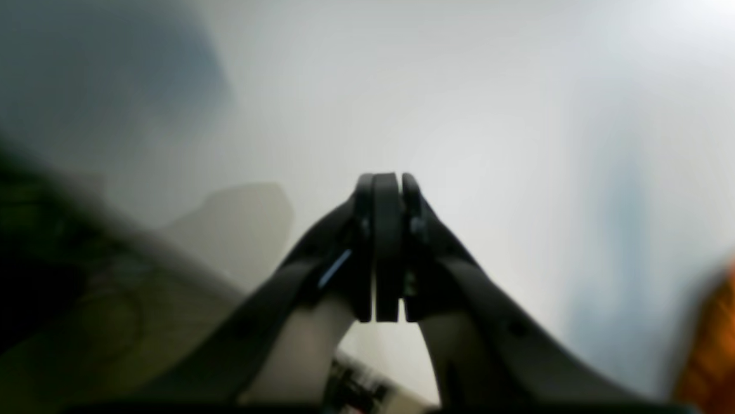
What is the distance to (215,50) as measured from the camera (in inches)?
7.69

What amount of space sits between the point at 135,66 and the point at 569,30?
0.259 m

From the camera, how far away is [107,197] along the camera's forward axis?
18.6cm

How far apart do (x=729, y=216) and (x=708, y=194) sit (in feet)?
0.085

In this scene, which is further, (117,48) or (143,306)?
(143,306)

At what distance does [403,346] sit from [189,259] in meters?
0.133

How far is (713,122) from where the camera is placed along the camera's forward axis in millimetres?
232

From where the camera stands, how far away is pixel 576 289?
22.3 centimetres

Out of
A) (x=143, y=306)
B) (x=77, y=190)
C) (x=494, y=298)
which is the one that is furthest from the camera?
(x=143, y=306)

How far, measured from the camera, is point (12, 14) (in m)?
0.186

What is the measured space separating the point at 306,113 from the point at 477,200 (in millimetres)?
115

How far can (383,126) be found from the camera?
20.6 cm

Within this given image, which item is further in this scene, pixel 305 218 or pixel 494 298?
pixel 305 218

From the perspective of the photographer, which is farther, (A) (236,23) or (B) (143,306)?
(B) (143,306)

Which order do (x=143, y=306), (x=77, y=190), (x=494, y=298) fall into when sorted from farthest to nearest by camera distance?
1. (x=143, y=306)
2. (x=77, y=190)
3. (x=494, y=298)

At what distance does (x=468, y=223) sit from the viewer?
21.3 cm

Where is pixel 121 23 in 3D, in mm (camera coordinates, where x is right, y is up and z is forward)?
(-130, 97, 190)

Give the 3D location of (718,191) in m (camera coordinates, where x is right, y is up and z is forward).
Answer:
(0.253, 0.011, 0.233)

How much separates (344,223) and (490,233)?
0.149 meters

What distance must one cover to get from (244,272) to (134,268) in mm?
753

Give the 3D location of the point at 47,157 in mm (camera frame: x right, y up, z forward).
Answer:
(-164, 25, 183)

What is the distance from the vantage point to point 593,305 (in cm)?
22.5

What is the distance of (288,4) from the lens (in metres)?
0.201
